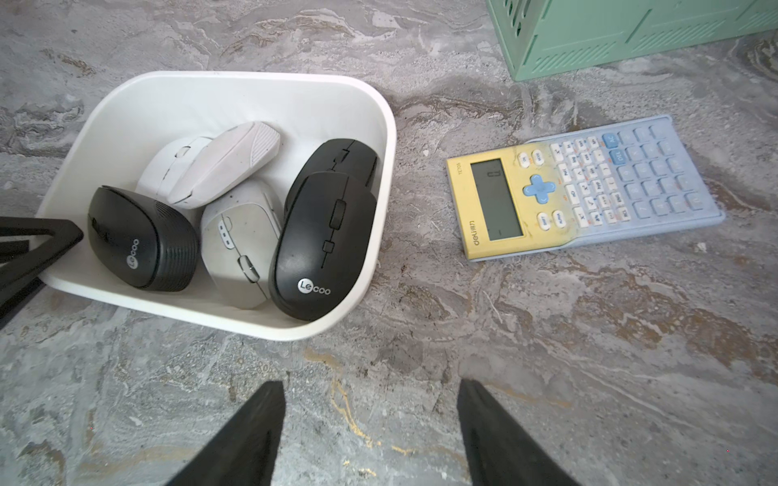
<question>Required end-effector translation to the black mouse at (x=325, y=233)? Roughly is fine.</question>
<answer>I'd say 32 millimetres to the left, 14 millimetres up and 92 millimetres forward.</answer>
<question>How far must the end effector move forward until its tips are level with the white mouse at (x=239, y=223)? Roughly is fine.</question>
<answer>119 millimetres more.</answer>
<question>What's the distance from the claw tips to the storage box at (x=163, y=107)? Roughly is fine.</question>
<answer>I estimate 272 millimetres.</answer>
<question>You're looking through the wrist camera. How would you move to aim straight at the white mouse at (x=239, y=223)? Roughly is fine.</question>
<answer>You'd go 99 millimetres to the left and 9 millimetres up.</answer>
